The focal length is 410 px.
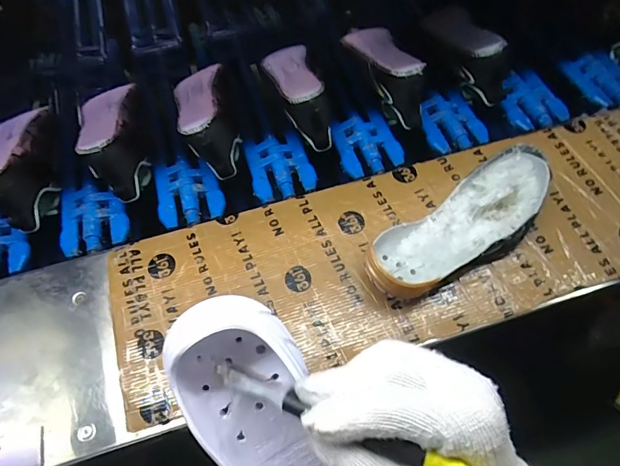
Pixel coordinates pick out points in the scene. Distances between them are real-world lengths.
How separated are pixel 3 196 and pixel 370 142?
50.4cm

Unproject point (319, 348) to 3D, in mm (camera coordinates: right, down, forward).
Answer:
(10, 130, 459)

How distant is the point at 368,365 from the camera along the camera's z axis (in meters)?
0.23

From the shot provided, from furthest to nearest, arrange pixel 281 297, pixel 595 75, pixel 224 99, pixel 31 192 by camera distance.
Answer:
pixel 595 75 > pixel 224 99 > pixel 31 192 > pixel 281 297

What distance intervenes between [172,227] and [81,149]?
0.15 m

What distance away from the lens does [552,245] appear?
0.51 m

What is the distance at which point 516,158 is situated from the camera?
1.668 feet

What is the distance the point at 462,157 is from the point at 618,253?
0.22 metres

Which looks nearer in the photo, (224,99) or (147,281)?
(147,281)

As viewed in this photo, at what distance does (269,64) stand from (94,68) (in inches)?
12.94

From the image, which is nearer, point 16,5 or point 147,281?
point 147,281

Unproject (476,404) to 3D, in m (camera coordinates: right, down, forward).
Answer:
(0.083, 0.085, 0.203)

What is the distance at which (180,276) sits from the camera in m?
0.51

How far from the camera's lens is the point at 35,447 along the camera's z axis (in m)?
0.42

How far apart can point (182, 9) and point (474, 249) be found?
1.00m

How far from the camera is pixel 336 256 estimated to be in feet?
1.68

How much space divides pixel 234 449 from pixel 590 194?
0.54 metres

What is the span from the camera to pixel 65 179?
2.074ft

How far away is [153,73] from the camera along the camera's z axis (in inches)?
28.77

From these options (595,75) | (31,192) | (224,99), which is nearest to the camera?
(31,192)

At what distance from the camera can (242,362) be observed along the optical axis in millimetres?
268

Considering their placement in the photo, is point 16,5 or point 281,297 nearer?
point 281,297

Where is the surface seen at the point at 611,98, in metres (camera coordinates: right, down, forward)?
(0.497, -0.221, 0.681)
